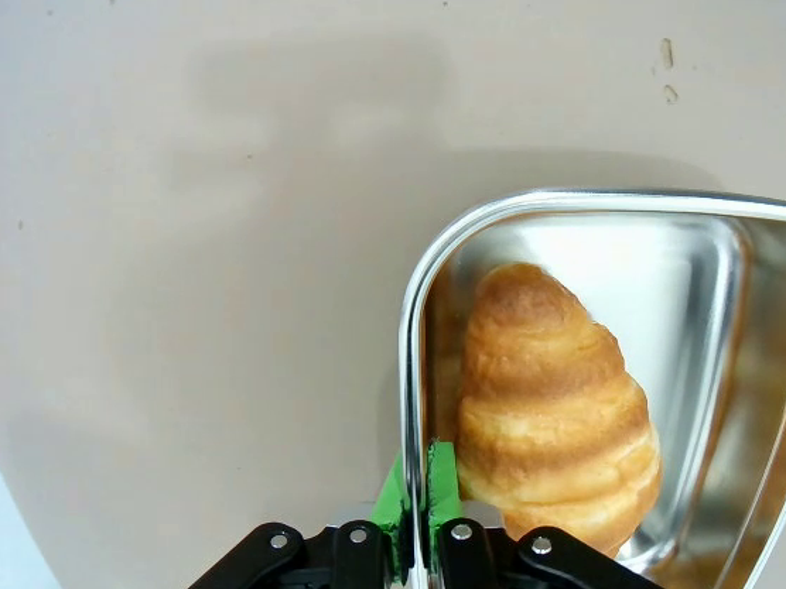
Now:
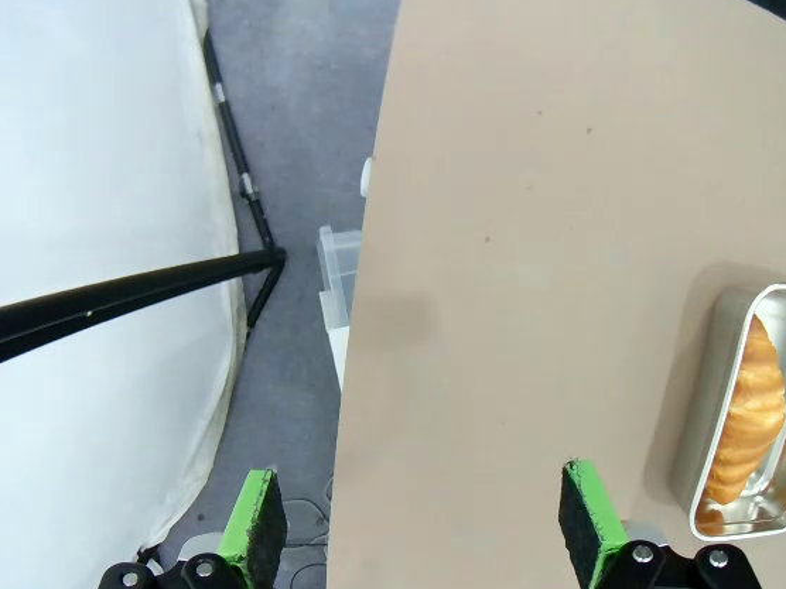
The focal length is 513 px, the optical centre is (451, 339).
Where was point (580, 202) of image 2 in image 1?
[113, 121]
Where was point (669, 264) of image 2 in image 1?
[303, 181]
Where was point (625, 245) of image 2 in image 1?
[202, 167]
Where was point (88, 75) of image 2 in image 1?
out of view
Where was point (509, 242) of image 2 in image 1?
[43, 221]
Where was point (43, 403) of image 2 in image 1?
out of view
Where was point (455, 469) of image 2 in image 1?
[119, 531]
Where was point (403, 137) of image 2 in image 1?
out of view
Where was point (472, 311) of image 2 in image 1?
[39, 331]
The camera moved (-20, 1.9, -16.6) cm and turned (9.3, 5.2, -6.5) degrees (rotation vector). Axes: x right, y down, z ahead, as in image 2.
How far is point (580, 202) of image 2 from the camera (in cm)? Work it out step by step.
In image 1: (113, 121)
Lens distortion: too large to triangulate
Depth: about 30.4 cm
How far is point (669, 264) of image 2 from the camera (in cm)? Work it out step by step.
In image 1: (303, 181)
Lens distortion: too large to triangulate
Depth: about 31.8 cm
